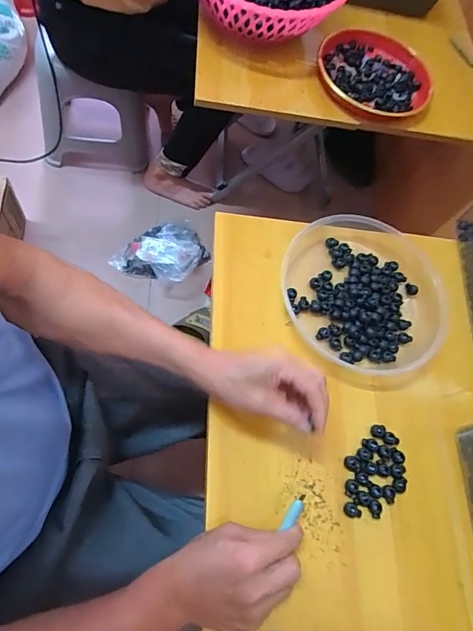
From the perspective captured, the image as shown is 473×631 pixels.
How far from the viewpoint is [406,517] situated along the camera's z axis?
0.50 m

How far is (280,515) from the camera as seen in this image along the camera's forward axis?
0.47 metres

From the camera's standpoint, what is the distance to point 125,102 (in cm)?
93.6

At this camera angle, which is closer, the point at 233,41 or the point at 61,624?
the point at 61,624

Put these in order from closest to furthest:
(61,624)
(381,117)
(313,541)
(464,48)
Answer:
(61,624) → (313,541) → (381,117) → (464,48)

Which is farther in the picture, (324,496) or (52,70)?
(52,70)

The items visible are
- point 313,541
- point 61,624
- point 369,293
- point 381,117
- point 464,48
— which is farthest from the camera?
point 464,48

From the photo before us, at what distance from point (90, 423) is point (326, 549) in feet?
1.01

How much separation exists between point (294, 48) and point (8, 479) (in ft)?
2.85

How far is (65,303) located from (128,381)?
19.3cm

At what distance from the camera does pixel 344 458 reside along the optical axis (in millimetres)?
508

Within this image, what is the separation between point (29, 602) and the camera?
41.6cm

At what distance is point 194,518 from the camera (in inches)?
22.04

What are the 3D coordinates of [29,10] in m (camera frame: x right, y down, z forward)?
(-0.718, -1.055, 1.278)

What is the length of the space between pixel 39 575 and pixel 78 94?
986mm

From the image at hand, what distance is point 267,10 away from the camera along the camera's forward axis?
0.62 meters

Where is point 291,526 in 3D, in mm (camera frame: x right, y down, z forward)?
(55, 217, 433)

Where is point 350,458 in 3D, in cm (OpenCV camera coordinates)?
(13.4, 17.1, 50.8)

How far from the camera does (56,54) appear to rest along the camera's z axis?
0.86 m

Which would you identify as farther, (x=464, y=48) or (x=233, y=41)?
(x=464, y=48)

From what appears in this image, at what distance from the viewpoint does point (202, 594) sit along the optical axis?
1.266 feet

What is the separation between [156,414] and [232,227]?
0.30 meters

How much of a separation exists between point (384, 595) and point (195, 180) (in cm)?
102.7
